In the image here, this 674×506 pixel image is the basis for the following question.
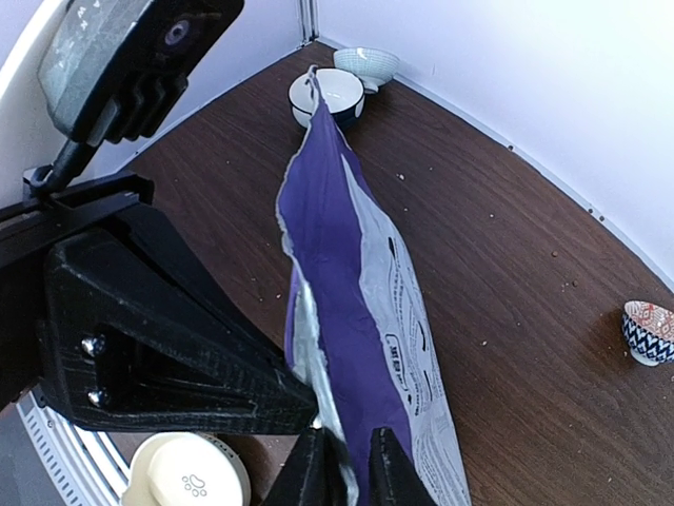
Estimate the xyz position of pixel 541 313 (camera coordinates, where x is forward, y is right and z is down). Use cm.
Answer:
(40.3, 25.4, 8.1)

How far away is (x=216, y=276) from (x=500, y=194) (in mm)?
410

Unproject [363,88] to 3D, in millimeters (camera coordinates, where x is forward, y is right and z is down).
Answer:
(498, 32, -243)

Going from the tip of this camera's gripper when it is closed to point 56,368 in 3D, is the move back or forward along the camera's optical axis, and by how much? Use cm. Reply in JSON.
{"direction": "back", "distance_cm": 1.9}

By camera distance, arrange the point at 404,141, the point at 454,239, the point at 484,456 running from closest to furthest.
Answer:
1. the point at 484,456
2. the point at 454,239
3. the point at 404,141

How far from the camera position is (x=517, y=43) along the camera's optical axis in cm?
41.2

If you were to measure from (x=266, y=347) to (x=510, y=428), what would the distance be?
1.218 ft

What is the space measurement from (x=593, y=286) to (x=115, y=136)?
1.777 feet

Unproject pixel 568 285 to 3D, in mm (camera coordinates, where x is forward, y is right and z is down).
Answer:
(419, 308, 47)

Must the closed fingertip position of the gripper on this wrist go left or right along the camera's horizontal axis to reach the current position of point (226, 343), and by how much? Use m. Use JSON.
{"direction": "left", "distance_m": 0.031}

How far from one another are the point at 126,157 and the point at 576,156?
744 millimetres

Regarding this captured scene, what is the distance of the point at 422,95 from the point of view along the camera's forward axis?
22.85 inches

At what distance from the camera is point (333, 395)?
9.0cm

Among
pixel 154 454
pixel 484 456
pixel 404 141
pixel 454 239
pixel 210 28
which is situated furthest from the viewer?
pixel 404 141

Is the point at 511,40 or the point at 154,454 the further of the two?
the point at 511,40

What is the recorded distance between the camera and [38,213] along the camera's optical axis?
73 mm

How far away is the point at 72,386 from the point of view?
0.075 metres

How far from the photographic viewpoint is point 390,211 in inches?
18.48

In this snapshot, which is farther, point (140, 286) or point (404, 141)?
point (404, 141)

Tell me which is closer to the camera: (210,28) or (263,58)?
(210,28)

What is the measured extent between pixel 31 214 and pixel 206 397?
0.242 feet

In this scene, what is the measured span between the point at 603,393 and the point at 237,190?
574 mm

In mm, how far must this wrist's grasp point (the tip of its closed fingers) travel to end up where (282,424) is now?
19

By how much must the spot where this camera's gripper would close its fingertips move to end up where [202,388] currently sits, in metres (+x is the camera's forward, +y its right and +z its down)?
(0.007, -0.045, -0.012)

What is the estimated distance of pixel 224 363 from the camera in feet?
0.269

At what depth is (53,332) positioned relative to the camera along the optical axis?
6.8 cm

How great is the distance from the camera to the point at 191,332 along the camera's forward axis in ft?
0.258
